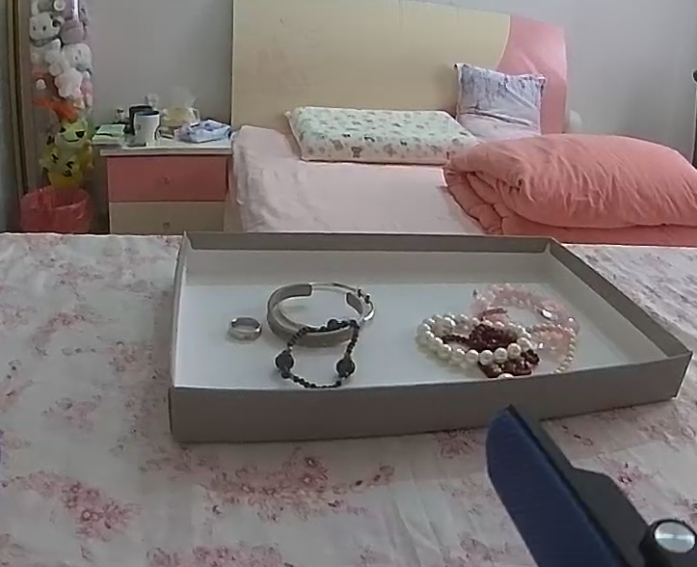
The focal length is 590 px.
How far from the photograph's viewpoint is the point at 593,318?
0.453 meters

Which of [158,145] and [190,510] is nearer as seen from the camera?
[190,510]

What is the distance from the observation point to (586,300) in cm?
46.5

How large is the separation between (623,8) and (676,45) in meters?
0.440

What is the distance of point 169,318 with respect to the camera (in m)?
0.399

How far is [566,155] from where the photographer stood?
56.42 inches

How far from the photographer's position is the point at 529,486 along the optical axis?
0.099 meters

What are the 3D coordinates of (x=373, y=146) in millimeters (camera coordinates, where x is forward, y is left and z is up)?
(1983, -92, 464)

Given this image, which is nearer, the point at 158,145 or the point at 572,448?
the point at 572,448

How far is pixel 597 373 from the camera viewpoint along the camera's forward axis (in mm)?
323

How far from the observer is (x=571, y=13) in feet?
8.126

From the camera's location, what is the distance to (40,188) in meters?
2.104

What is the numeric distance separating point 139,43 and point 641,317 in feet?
7.301

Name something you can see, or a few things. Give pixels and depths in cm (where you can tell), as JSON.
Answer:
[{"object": "small ring", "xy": [245, 330]}, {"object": "shallow grey tray", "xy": [416, 409], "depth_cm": 30.3}, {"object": "black bead bracelet", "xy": [320, 361]}, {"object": "nightstand", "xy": [166, 182], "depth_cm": 202.9}, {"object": "bed", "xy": [441, 192], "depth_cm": 180.5}, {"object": "white pearl bracelet", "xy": [441, 341]}]

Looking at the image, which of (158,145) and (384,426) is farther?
(158,145)

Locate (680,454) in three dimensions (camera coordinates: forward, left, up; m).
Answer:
(0.309, -0.205, -0.104)

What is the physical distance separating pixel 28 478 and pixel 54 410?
0.054 m

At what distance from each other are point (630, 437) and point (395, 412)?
0.153 meters
